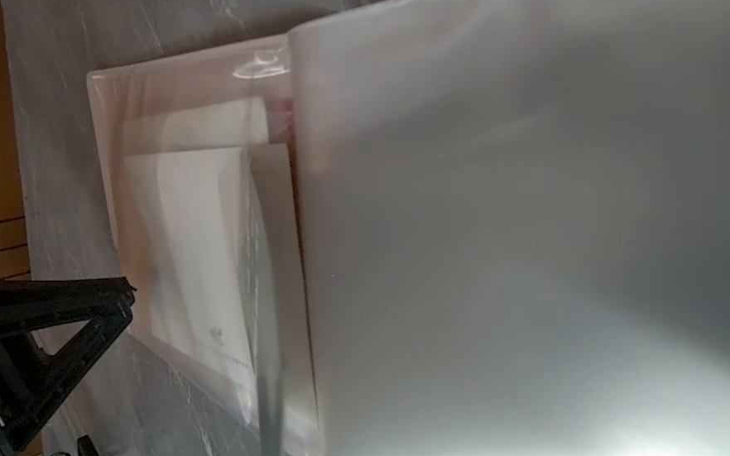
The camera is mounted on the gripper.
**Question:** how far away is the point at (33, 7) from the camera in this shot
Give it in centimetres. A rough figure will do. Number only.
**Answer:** 39

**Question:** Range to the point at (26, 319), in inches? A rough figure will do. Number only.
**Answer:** 9

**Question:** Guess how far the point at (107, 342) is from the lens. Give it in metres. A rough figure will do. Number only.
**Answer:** 0.26

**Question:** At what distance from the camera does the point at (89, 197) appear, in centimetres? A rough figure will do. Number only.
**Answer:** 37

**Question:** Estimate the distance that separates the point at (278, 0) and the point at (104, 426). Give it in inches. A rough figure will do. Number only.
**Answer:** 16

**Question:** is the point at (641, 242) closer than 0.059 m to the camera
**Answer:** no

